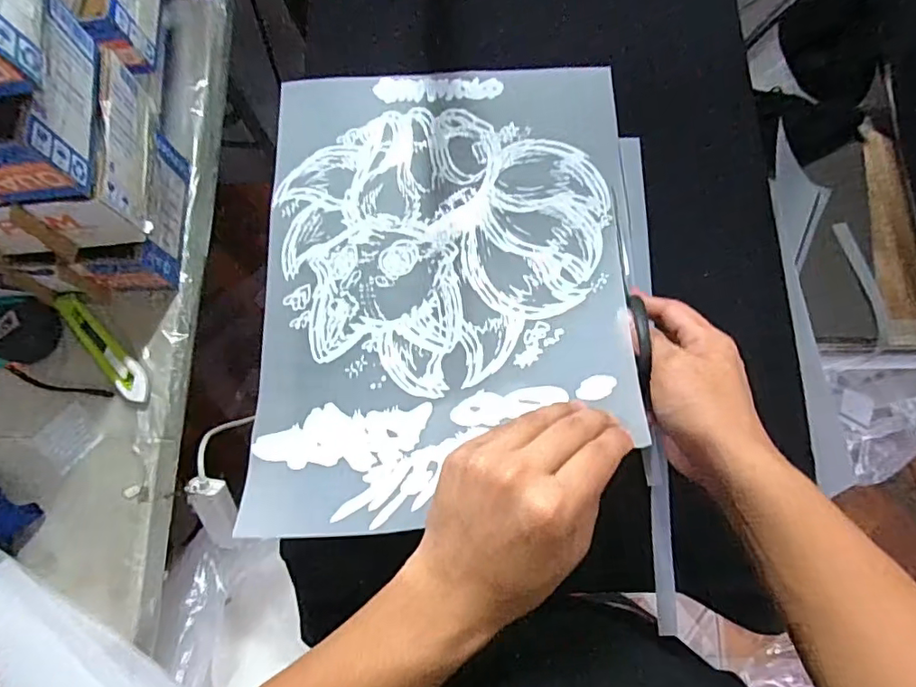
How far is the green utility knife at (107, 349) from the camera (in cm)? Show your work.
Edges: (62, 294), (147, 402)
Physical size across the line of sight ≈ 14.5 cm
Apparent size = √((147 − 62)² + (402 − 294)²) = 137 px
Focal length ≈ 550 px
Depth = focal length × physical size / apparent size = 550 × 14.5 / 137 = 58.2 cm
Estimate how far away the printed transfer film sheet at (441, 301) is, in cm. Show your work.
Edges: (415, 74), (415, 530)
Physical size across the line of sight ≈ 34.8 cm
Apparent size = 530 − 74 = 456 px
Depth = focal length × physical size / apparent size = 550 × 34.8 / 456 = 42.0 cm
